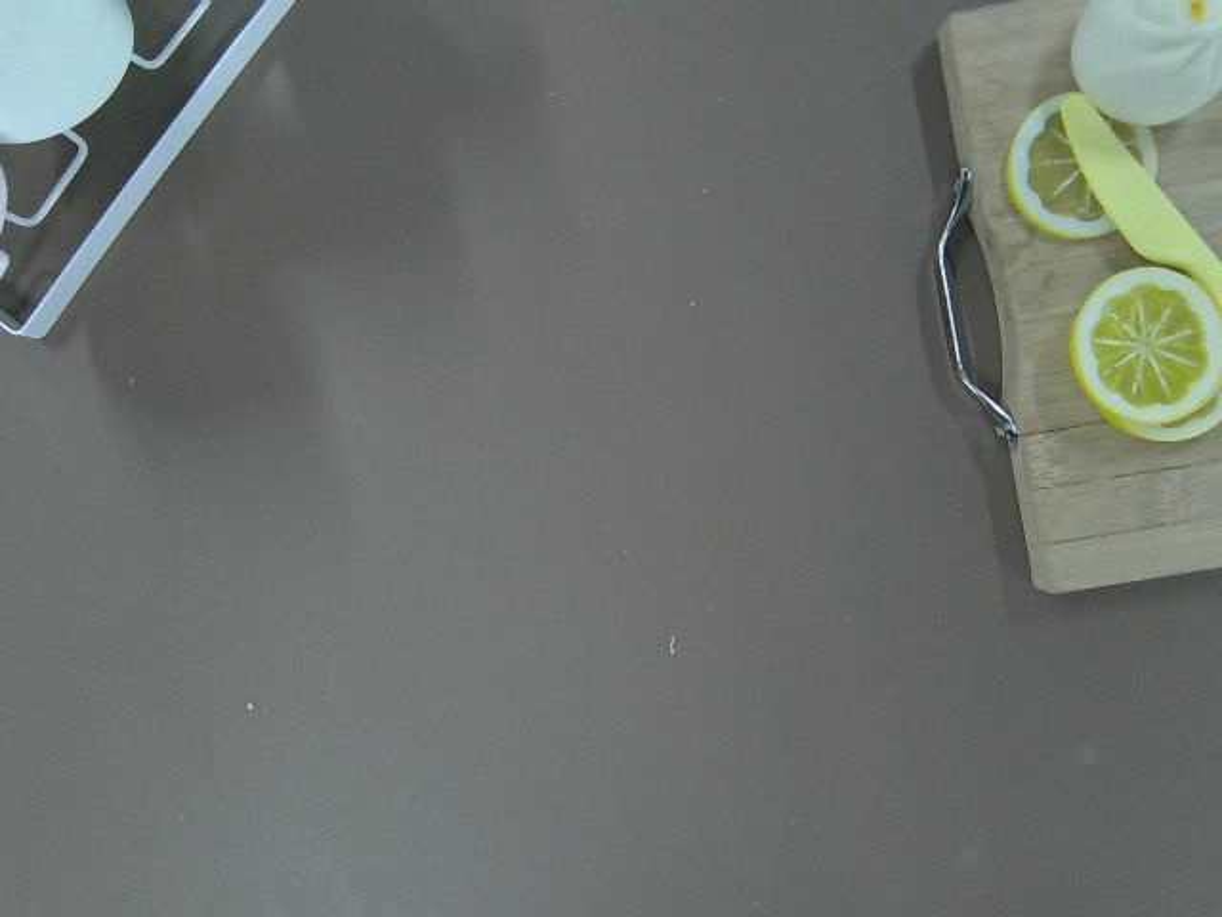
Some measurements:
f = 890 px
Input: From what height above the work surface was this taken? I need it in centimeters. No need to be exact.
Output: 38cm
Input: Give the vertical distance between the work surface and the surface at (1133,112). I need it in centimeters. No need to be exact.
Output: 4cm
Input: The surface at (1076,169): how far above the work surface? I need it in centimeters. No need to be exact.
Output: 2cm
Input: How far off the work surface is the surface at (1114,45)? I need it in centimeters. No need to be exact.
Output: 4cm
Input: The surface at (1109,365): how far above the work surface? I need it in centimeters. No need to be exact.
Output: 3cm
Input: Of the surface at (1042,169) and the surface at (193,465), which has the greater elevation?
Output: the surface at (1042,169)
